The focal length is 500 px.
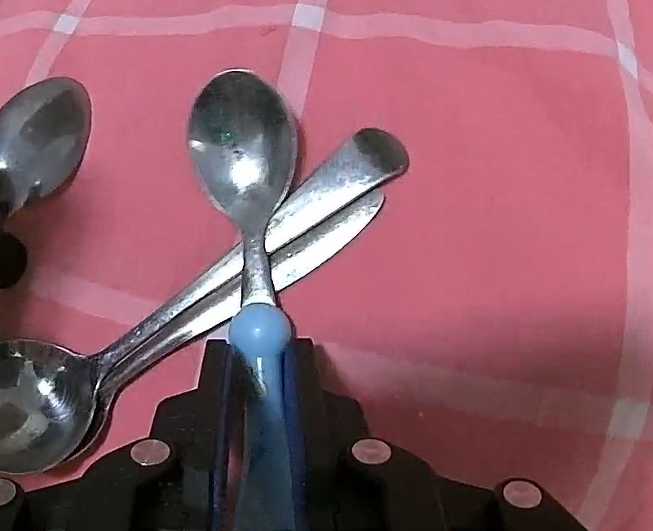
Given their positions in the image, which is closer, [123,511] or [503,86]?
[123,511]

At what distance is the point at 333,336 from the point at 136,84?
115mm

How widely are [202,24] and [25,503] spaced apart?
16.5 cm

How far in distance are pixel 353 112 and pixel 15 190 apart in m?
0.124

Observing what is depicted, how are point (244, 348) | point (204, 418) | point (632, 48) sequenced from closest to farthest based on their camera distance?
point (204, 418) < point (244, 348) < point (632, 48)

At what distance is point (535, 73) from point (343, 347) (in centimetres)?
10.2

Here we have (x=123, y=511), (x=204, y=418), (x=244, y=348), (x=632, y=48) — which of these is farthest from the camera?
(x=632, y=48)

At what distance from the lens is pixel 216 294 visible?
141 millimetres

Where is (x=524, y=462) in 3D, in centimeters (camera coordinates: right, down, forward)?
(5.4, 5.3, 12.0)

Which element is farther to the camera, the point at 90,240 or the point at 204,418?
the point at 90,240

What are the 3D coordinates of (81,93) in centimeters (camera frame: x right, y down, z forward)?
(-9.2, -6.5, 16.7)

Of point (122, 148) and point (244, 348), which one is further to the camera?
point (122, 148)

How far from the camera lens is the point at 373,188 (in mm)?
141

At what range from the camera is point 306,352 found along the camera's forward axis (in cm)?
11.4

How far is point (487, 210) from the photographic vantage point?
135 millimetres

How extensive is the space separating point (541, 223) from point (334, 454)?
0.286 ft

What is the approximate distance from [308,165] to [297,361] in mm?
63

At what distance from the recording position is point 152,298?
0.479ft

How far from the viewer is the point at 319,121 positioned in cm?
15.0

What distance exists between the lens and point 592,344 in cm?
12.4

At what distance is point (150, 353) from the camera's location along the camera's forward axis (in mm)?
139

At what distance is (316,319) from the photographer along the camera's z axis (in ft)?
0.451

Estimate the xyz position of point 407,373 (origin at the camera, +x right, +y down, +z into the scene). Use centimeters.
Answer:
(2.2, 2.8, 13.1)
